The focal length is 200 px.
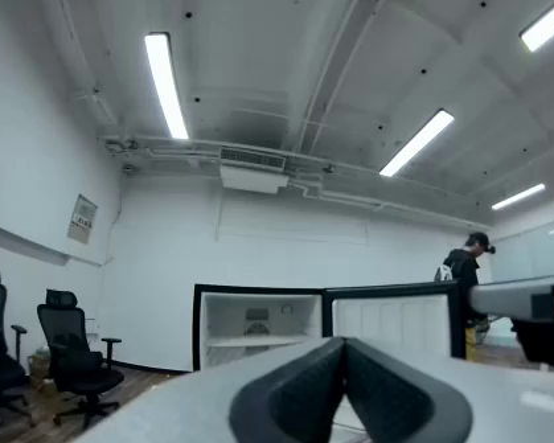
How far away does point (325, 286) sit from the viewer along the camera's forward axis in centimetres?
310.8

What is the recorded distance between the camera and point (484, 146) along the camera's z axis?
2.15m

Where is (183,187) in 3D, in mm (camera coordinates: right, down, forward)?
(-1590, -584, 3400)

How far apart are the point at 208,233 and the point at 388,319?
308.9cm

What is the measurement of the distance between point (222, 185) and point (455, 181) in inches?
185.22

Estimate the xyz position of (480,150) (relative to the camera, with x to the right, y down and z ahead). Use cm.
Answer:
(340.6, -140.5, 225.4)

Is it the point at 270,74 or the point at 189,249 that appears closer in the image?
the point at 270,74

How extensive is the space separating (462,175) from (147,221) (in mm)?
5930

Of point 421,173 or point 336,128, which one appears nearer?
point 336,128

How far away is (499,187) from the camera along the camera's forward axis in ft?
9.27

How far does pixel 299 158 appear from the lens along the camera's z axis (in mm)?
3123

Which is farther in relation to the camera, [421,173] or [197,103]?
[421,173]

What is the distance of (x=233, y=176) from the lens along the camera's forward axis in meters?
3.04

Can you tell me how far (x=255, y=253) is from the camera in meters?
3.18

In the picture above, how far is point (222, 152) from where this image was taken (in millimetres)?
2706

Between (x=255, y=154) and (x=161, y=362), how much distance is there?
331.0 cm

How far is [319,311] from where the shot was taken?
634 millimetres

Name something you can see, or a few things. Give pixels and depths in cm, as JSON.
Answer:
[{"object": "white shelf", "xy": [253, 340], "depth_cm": 71.7}]
